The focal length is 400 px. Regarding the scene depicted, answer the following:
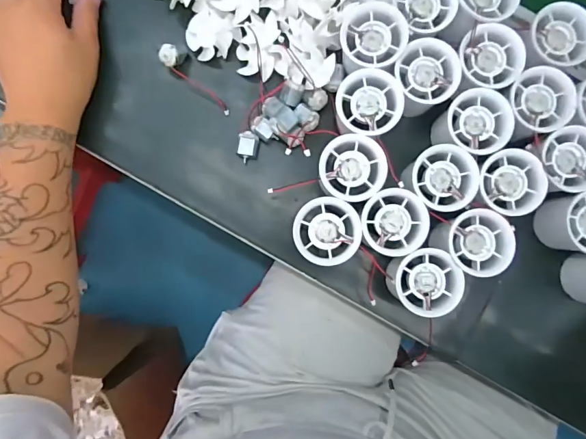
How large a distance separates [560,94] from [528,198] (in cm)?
9.5

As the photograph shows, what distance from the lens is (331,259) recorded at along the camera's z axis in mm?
343

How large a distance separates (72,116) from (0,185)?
0.271 feet

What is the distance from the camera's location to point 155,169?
0.40 metres

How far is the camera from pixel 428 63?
35.2 cm

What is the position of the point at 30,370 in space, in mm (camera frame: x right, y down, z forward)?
(-195, 113, 304)

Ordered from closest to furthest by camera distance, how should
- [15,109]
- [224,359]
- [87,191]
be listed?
[15,109] < [224,359] < [87,191]

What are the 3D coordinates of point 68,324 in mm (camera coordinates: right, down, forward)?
(-186, 87, 337)

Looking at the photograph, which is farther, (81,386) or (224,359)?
(81,386)

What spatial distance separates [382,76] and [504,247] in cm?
18.0

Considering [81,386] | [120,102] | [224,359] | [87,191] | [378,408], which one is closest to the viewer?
[120,102]

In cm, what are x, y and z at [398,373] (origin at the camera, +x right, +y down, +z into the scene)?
(14.8, 21.5, 56.1)

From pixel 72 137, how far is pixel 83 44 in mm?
85

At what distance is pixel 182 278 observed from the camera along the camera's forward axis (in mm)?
1071

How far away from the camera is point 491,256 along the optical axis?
1.133 feet

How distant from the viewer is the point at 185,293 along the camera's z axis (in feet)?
3.53

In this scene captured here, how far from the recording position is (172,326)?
108.9cm

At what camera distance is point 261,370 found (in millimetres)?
482

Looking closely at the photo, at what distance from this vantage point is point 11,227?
0.32m

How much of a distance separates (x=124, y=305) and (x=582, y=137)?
1.06 metres

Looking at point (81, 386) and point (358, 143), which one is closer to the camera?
point (358, 143)

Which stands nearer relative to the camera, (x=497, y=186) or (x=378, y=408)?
(x=497, y=186)

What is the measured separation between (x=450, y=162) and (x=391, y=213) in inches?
2.66
